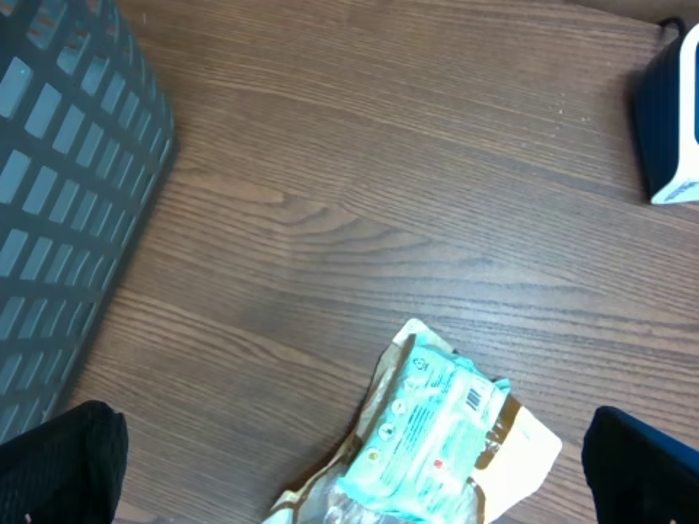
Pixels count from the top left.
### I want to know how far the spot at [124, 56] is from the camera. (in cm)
28.6

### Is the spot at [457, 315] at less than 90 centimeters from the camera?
yes

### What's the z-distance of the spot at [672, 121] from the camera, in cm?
35.7

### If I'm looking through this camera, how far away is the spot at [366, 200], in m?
0.416

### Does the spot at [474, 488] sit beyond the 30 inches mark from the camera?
no

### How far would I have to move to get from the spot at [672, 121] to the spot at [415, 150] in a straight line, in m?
0.197

